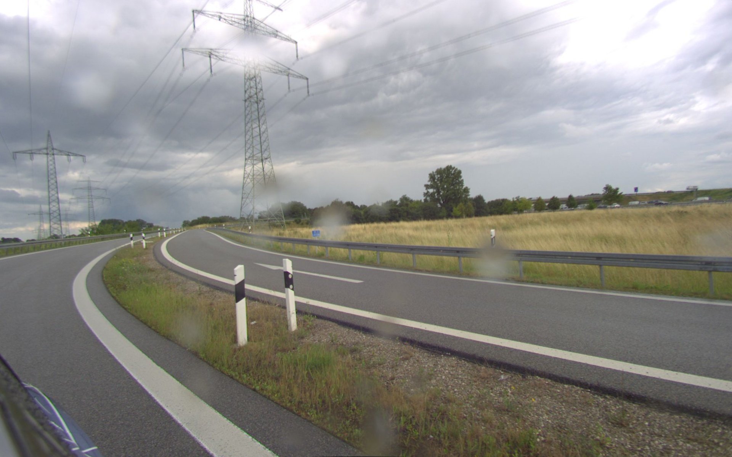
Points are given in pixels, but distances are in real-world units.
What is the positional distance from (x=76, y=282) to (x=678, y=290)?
654 inches

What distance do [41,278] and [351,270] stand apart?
1075cm

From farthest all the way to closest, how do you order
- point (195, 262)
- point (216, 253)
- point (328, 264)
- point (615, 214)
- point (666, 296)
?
point (615, 214)
point (216, 253)
point (195, 262)
point (328, 264)
point (666, 296)

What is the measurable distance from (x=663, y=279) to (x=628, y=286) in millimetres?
2741

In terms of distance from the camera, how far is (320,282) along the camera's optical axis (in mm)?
10226

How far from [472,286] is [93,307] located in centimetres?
854

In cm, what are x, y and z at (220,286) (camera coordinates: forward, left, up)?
(958, 353, -146)

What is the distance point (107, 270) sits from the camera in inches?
598

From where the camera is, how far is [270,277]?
454 inches

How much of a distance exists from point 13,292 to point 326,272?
837cm

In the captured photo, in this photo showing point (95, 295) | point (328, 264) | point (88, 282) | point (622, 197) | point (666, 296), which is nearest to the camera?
point (666, 296)

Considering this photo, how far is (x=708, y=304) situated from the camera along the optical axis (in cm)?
709

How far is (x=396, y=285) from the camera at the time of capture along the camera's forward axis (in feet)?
31.7

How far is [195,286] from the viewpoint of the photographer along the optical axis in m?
10.2

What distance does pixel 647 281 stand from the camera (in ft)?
35.8

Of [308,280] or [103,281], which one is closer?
[308,280]

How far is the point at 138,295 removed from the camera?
28.3 ft

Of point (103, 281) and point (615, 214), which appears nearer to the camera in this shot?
point (103, 281)

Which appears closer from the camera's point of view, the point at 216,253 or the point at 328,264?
the point at 328,264

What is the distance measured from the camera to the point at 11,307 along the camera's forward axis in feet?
26.2

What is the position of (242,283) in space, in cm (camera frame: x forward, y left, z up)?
(1004, 311, -145)

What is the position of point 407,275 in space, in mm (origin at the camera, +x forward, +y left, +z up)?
(11654, -1444, -1449)

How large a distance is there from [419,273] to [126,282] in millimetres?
8942
